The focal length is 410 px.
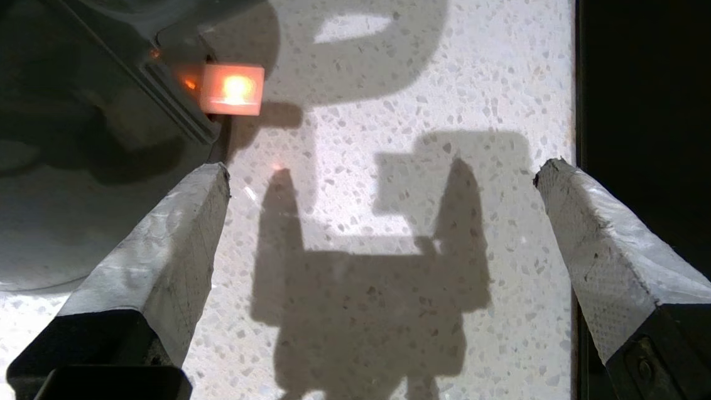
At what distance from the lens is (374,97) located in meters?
0.193

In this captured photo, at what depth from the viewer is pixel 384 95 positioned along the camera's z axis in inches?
7.62

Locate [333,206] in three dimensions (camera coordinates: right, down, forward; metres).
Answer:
(-0.010, 0.003, 0.180)

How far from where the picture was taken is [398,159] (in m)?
0.186

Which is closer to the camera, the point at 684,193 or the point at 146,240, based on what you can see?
the point at 146,240

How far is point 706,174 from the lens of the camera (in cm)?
18.4

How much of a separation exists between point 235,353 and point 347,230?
6.7 centimetres

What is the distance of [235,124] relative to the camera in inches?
7.41

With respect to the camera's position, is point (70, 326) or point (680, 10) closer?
point (70, 326)

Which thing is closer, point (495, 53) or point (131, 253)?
point (131, 253)

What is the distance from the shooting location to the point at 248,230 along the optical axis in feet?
0.578

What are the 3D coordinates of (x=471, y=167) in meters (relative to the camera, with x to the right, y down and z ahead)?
(0.053, -0.015, 0.186)

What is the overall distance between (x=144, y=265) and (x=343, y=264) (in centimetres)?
10.0

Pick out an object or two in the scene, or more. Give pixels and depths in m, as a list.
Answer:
- orange switch light (231, 89): 0.143 m

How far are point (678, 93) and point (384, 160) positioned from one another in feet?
0.477

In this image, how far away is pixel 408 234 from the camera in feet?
0.582

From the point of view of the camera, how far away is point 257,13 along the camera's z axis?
0.203 metres

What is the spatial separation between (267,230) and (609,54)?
0.184 meters
